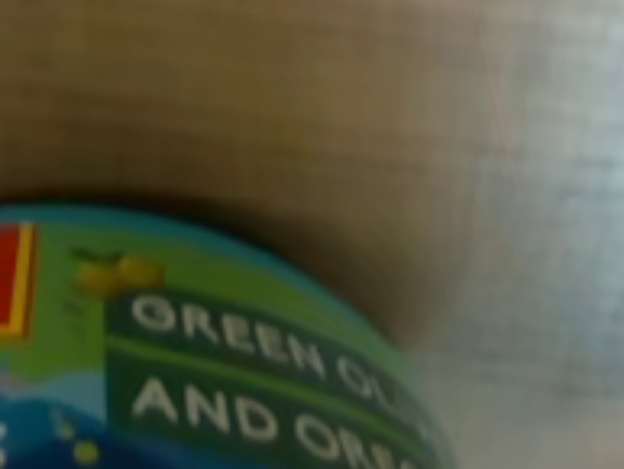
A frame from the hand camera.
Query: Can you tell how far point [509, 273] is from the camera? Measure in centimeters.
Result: 10
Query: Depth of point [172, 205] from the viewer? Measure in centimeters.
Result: 9
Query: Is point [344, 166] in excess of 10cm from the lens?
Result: No.
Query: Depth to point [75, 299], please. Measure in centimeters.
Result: 7
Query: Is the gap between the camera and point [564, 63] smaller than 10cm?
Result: Yes.
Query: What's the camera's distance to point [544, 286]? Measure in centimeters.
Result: 10
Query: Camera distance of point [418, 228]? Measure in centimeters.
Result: 9
